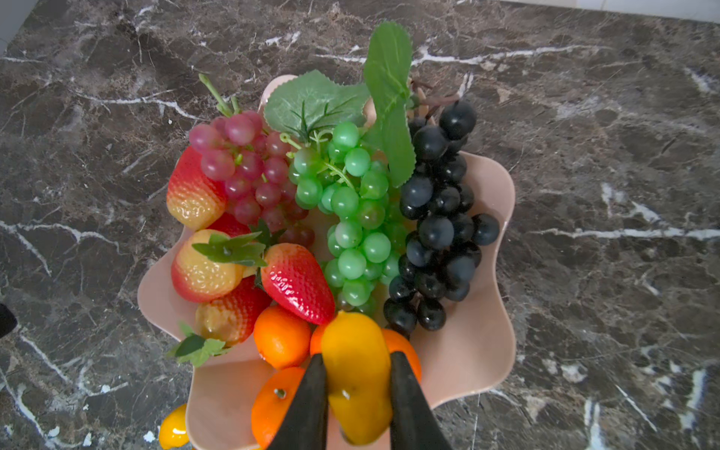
Along the camera's viewing axis, the spot at pixel <427, 266> is 15.3 cm out.
Of the spot at pixel <458, 405> and the spot at pixel <162, 23>, the shallower in depth is the spot at pixel <458, 405>.
From the viewpoint of this photo, the spot at pixel <545, 308> is 19.5 cm away.
The distance from the spot at pixel <458, 405> to the spot at pixel <126, 71> is 51.5 cm.
From the camera's viewpoint, the farther of the spot at pixel <238, 342> and the spot at pixel <126, 71> is the spot at pixel <126, 71>.
Taking depth into account, the spot at pixel <162, 23> and the spot at pixel <238, 342> are 41.7 cm apart.
The spot at pixel <131, 163> sits 29.5 cm from the camera.
